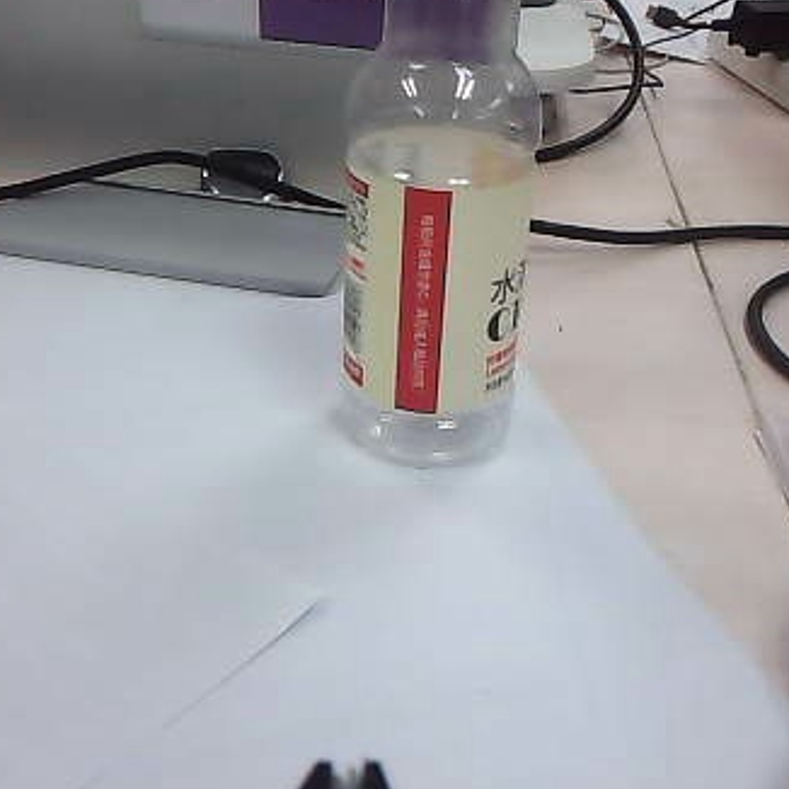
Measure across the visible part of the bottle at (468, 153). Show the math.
Actual size ≈ 5.9 cm
Edges: (350, 149), (533, 156)
Size in pixels = √((533 − 350)² + (156 − 149)²) = 183 px
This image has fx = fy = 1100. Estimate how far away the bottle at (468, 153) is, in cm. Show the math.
Depth = focal length × actual size / size in pixels = 1100 × 5.9 / 183 = 35.5 cm
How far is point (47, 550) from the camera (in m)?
0.342
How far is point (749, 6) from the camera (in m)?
0.807
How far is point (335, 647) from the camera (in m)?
0.314
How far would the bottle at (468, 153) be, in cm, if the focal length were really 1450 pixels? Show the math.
Depth = focal length × actual size / size in pixels = 1450 × 5.9 / 183 = 46.7 cm
